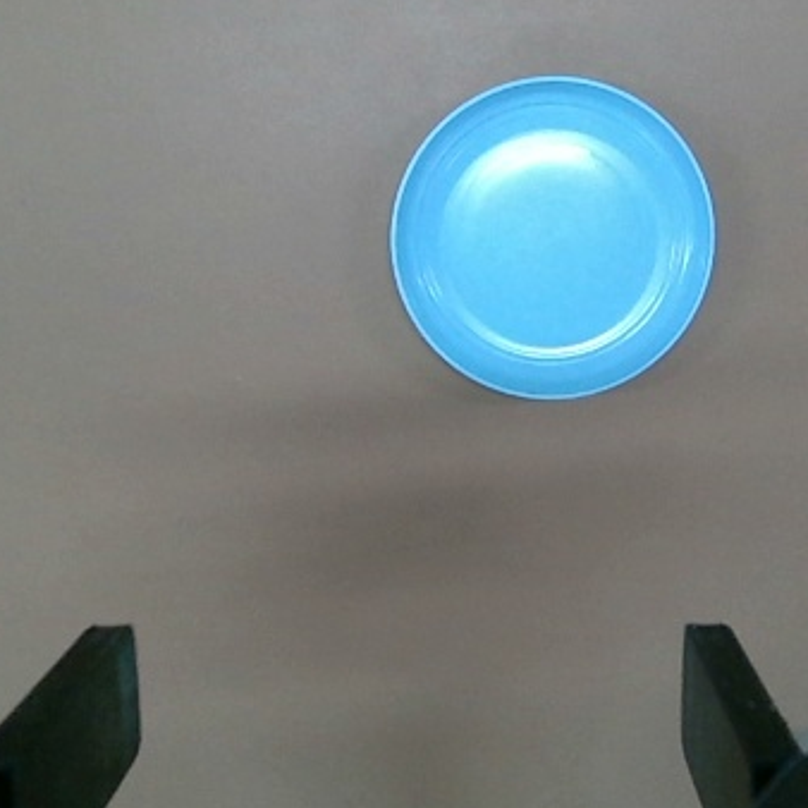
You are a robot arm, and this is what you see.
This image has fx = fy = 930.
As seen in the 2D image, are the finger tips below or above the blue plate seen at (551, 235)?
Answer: below
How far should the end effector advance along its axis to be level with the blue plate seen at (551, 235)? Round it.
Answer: roughly 0.43 metres
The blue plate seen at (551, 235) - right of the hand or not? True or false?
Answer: true
